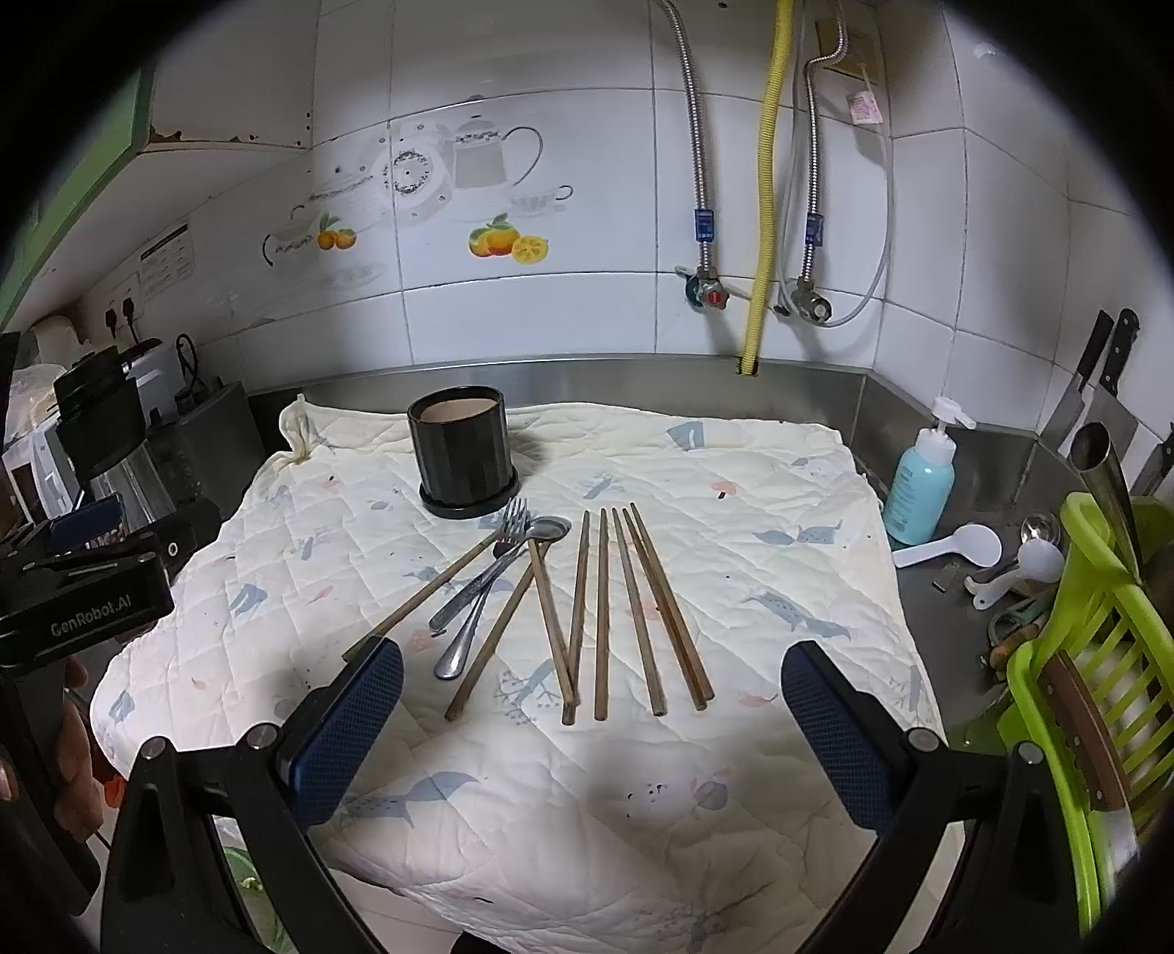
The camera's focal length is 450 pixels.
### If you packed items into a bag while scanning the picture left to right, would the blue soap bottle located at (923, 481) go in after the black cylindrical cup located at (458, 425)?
yes

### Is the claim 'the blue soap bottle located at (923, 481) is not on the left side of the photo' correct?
yes

